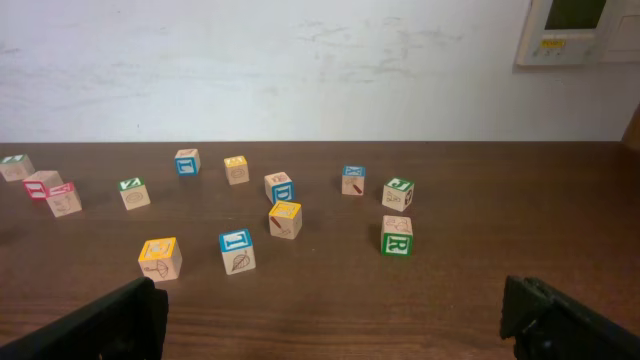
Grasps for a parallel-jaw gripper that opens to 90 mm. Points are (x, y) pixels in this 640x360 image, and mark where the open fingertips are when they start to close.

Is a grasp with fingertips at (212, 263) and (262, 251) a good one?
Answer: Yes

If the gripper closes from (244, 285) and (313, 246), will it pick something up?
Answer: No

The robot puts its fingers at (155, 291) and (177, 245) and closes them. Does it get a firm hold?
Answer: Yes

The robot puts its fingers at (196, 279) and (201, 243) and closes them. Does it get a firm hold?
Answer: No

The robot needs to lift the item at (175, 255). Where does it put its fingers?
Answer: [[136, 269], [190, 263]]

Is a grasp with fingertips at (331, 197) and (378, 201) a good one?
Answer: No

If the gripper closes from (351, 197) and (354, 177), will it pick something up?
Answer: Yes

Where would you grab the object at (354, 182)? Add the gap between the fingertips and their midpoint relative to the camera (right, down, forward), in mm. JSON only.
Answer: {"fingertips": [[328, 186], [378, 187]], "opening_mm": 70, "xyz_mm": [51, 12, 458]}

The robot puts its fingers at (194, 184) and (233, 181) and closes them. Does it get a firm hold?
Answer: No

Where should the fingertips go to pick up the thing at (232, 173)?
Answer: [[213, 179], [260, 171]]

